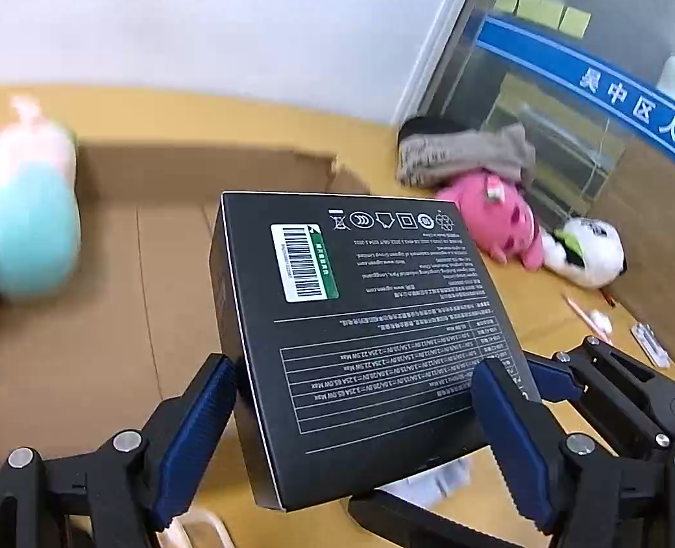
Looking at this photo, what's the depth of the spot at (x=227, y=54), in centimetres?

~77.9 centimetres

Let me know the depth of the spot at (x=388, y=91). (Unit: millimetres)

~1033 millimetres

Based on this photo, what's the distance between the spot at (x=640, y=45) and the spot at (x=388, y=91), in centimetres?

~69.5 centimetres

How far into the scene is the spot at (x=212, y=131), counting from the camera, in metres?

~0.656 metres

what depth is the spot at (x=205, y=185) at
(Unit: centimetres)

~45.0 centimetres

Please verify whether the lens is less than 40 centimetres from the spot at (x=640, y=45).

nope

